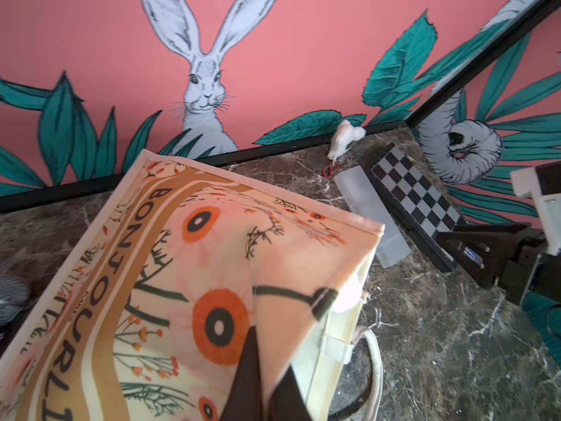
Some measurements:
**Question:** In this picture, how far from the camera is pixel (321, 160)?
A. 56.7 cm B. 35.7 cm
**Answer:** A. 56.7 cm

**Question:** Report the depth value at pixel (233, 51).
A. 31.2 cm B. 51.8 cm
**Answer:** A. 31.2 cm

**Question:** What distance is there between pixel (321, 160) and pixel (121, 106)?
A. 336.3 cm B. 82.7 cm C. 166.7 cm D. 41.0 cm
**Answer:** D. 41.0 cm

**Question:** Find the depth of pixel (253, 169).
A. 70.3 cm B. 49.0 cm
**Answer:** B. 49.0 cm

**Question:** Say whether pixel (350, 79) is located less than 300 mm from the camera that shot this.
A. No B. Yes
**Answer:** A. No

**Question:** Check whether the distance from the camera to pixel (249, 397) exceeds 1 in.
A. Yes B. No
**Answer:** A. Yes

